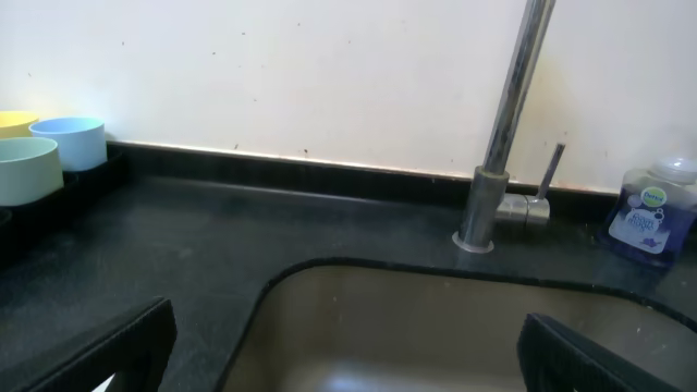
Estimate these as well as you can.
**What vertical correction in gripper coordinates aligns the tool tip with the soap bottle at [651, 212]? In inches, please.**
You'd move 4.7 inches down.

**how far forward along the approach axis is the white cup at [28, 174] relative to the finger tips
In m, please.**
Approximately 0.247 metres.

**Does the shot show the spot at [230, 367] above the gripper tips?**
No.

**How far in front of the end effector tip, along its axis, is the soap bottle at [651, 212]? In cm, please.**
About 26.1 centimetres, forward only.

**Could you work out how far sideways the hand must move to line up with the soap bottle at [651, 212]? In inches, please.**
My estimate is 12.7 inches right.

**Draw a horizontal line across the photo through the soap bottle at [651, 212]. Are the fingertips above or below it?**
The fingertips appear below the soap bottle at [651, 212] in the photo.

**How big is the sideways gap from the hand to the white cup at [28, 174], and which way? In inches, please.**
Roughly 12.8 inches left.

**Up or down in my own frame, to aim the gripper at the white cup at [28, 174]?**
It's down.

